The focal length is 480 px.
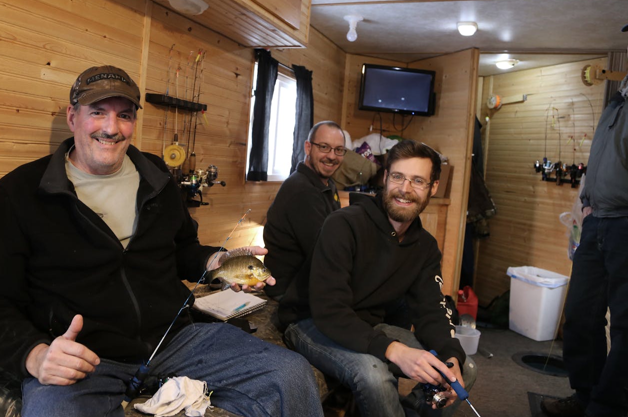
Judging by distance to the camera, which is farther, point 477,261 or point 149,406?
point 477,261

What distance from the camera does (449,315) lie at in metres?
2.01

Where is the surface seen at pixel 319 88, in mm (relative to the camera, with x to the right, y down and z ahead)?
(51, -1141, 4557)

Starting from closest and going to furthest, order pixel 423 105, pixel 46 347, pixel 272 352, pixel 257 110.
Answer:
1. pixel 46 347
2. pixel 272 352
3. pixel 257 110
4. pixel 423 105

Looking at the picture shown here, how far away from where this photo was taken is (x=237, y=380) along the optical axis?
1.59 metres

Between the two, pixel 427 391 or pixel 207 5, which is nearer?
pixel 427 391

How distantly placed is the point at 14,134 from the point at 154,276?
749 millimetres

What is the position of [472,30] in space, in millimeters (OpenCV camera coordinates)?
(1301, -1461, 3948)

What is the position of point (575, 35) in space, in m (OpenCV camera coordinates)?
(2.18, -1.44, 4.03)

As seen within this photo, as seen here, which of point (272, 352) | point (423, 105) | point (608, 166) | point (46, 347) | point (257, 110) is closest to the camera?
point (46, 347)

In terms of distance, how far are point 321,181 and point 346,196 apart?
1473mm

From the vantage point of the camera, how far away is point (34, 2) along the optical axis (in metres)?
1.79

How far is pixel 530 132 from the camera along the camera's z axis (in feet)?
16.5

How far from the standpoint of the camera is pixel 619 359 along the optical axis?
2.23 metres

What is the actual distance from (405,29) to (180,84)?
89.7 inches

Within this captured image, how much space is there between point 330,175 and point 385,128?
2335mm

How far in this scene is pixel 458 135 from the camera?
4.76m

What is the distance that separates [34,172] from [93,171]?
18 centimetres

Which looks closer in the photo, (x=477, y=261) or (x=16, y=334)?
(x=16, y=334)

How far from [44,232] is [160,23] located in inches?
58.7

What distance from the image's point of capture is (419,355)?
1.62 m

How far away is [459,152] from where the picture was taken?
15.6ft

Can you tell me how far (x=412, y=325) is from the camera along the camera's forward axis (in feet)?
7.37
